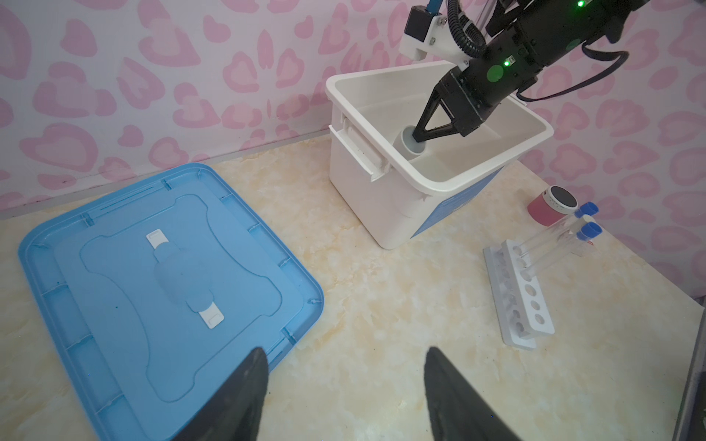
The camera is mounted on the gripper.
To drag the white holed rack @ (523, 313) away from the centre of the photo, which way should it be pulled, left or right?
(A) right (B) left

(A)

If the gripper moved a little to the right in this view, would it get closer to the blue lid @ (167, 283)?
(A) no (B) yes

(A)

